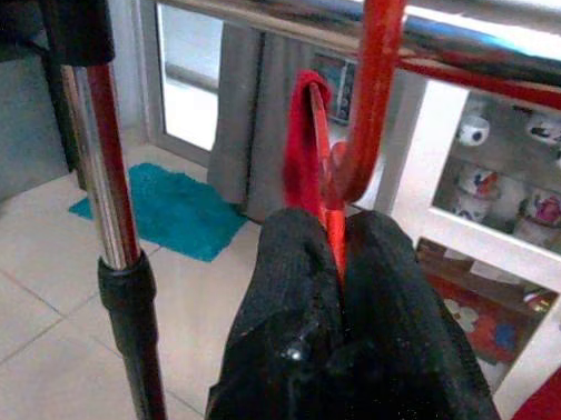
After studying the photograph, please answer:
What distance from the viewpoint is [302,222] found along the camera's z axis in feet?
0.265

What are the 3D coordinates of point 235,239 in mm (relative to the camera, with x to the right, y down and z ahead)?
(-123, 79, 1238)

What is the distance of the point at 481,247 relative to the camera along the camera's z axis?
2.369 ft

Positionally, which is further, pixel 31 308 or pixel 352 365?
pixel 31 308

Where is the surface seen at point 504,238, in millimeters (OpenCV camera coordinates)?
(357, 45, 698)

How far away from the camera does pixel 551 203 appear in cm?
66.8

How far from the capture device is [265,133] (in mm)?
1051

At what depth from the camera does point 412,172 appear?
0.715m

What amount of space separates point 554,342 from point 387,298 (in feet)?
2.704

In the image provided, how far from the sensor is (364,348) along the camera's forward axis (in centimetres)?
6.3

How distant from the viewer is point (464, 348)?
6.3cm

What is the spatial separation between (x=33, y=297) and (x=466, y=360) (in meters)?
1.158

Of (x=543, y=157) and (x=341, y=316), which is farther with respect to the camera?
(x=543, y=157)

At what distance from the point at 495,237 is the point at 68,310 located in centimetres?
89.3

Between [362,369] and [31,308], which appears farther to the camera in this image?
[31,308]

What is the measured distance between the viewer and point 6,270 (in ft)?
3.604

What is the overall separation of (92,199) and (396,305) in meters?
0.213

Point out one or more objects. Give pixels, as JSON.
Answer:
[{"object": "red hanger", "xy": [373, 99]}]
